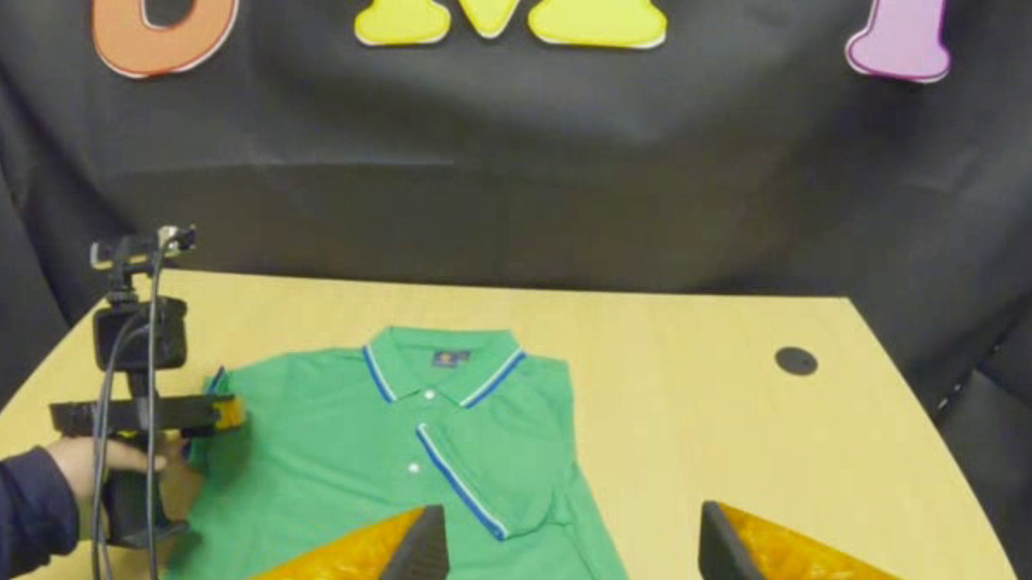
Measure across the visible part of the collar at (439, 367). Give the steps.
Physical size ≈ 15.9 cm
Endpoints: (367, 364), (510, 371)
Size in pixels = √((510 - 367)² + (371 - 364)²) = 143 px
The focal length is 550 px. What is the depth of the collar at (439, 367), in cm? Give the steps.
Distance = focal length × physical size / size in pixels = 550 × 15.9 / 143 = 61.2 cm
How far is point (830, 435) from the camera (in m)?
0.515
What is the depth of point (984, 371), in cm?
81.4
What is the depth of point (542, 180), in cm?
65.6
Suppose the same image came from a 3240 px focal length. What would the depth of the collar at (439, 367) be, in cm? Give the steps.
Distance = focal length × physical size / size in pixels = 3240 × 15.9 / 143 = 360.3 cm
